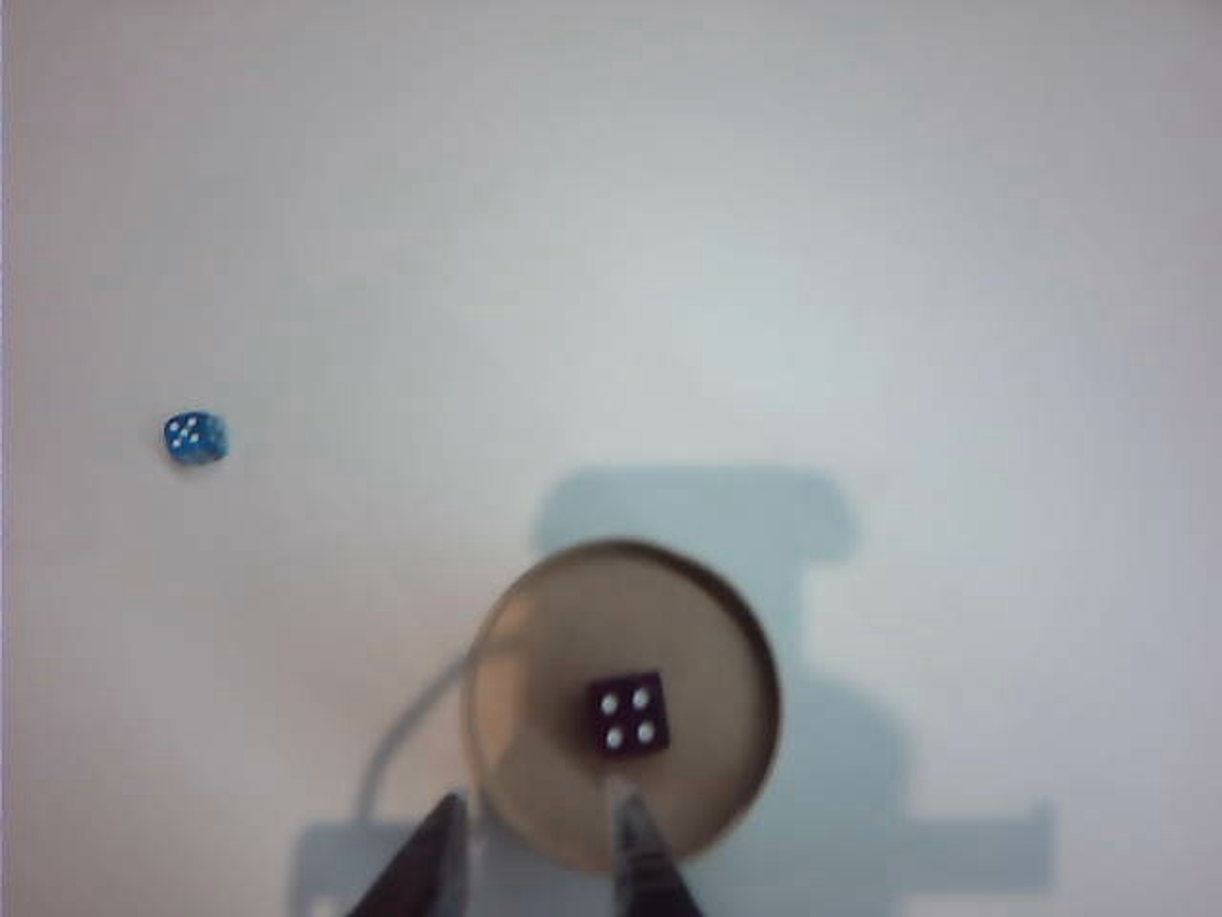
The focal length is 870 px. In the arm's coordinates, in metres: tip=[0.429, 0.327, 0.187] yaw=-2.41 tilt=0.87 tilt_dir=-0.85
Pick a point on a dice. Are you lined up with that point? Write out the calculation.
Dice: pixel (629, 713)
Spot straight below the gripper: (565, 778)
Error right in the image ≈ 0.009 m
Error up in the image ≈ 0.010 m
Image right, in the arm's axes = (cos(yaw), sin(yaw)) = (cos(-2.41), sin(-2.41)) = (-0.744, -0.668)
Image up, in the arm's axes = (-sin(yaw), cos(yaw)) = (0.668, -0.744)
Move = error right × image right + error up × image up = 0.009 × (-0.744, -0.668) + 0.010 × (0.668, -0.744) = (0.000, -0.013) m
Target = tip + move = (0.429, 0.327) + (0.000, -0.013) = (0.429, 0.314) m
Distance to move = √(0.000² + (-0.013)²) = 0.013 m
Lined up (within 0.02 m)? 0.013 < 0.02, so yes
